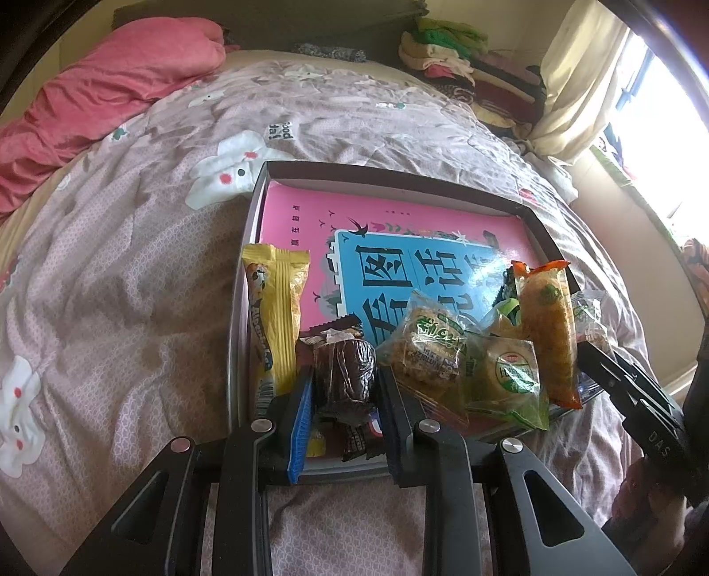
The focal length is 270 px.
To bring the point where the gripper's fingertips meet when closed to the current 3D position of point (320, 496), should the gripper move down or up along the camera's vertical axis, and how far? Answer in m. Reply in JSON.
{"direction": "down", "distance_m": 0.059}

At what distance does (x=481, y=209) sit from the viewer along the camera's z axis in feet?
0.862

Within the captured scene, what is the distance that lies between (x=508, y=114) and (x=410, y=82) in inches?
31.00

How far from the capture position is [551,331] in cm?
14.1

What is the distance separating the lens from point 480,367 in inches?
4.96

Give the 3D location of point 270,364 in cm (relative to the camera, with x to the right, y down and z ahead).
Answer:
(-3.4, 2.6, 11.4)

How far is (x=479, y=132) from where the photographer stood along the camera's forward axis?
596 mm

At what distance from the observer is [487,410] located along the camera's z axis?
11.9 centimetres

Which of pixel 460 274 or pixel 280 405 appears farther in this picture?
pixel 460 274

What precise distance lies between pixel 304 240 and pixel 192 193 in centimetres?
11.0

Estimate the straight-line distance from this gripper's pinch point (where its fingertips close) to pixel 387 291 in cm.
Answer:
7.7

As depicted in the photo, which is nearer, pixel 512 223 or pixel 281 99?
pixel 512 223

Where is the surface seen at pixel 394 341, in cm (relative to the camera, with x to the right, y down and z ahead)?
(2.3, 1.9, 13.8)

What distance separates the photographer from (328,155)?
0.936ft

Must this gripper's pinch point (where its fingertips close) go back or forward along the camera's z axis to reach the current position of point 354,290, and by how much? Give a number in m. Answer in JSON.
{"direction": "forward", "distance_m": 0.052}

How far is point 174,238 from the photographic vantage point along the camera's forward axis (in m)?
0.164

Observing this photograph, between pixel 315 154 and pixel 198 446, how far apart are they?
0.997ft

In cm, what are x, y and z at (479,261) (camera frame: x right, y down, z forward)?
(11.8, -3.8, 22.6)

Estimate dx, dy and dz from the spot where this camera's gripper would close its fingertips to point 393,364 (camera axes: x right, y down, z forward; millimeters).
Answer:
(22, -5, 1)

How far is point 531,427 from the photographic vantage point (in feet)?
0.387

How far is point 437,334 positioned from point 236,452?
0.372ft

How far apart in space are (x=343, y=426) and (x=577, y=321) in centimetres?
18.2

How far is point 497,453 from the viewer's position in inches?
2.49

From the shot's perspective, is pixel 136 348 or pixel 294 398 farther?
pixel 136 348

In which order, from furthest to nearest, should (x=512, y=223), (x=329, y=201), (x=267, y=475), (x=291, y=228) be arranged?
(x=512, y=223) → (x=329, y=201) → (x=291, y=228) → (x=267, y=475)

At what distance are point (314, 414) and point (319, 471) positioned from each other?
2.8 centimetres

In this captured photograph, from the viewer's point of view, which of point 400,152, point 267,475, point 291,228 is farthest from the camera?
point 400,152
